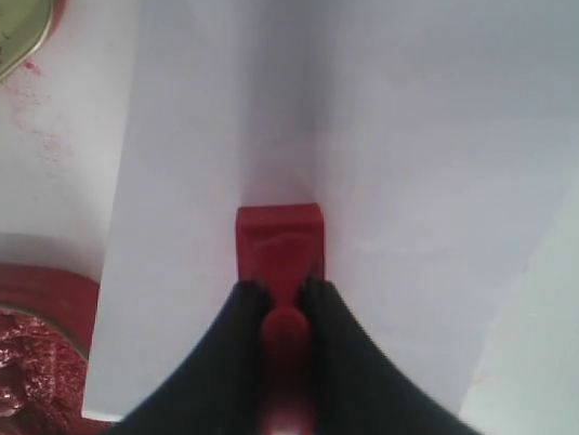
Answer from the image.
Depth to the surface at [286, 305], please. Answer in centimetres. Digits only. 10.7
Range to the surface at [163, 222] (centimetres)? Digits only. 16.8
Does the surface at [333, 252] sit beyond the 8 centimetres mark from the camera? (Y/N) Y
Which is farther from the spot the photo was taken from, the surface at [4, 159] or the surface at [524, 247]? surface at [4, 159]
